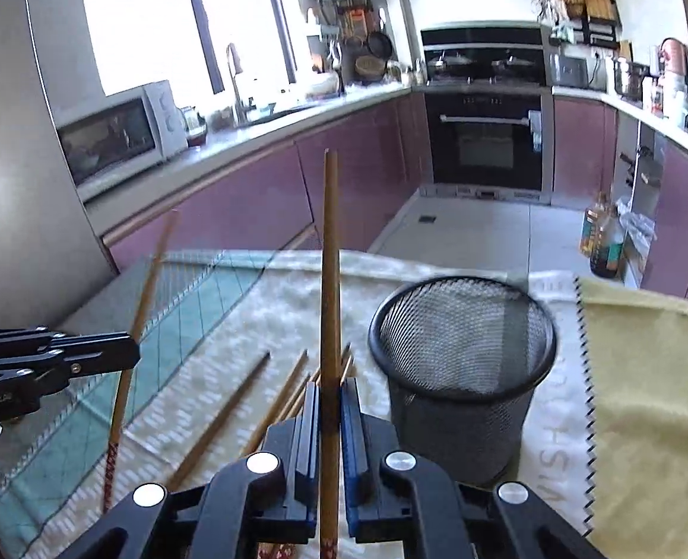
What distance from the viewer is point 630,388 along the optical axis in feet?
0.641

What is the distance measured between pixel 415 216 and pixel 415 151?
472 mm

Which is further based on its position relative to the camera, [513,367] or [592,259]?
[592,259]

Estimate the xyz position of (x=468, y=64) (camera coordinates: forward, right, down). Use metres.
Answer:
(1.987, 0.825, -1.414)

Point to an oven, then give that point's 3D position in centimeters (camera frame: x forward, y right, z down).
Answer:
(487, 141), at (207.0, 91.2, -88.1)

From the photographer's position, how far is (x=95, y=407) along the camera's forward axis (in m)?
0.269

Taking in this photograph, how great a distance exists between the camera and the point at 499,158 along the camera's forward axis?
2101mm

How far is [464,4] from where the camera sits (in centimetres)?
198.5

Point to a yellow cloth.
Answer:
[681, 428]

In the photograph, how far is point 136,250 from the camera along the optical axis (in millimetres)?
661

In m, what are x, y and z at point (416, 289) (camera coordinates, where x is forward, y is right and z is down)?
(0.189, 0.038, 0.005)

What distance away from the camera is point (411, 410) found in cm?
15.1

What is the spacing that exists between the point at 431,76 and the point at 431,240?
1.198 meters

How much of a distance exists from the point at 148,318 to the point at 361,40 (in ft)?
8.814

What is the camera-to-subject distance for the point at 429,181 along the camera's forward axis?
2398mm

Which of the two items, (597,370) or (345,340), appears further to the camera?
(345,340)

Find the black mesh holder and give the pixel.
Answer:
(461, 361)

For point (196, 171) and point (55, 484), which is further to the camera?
point (196, 171)

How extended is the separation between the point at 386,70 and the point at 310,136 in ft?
5.382

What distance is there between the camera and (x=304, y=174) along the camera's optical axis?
3.933ft
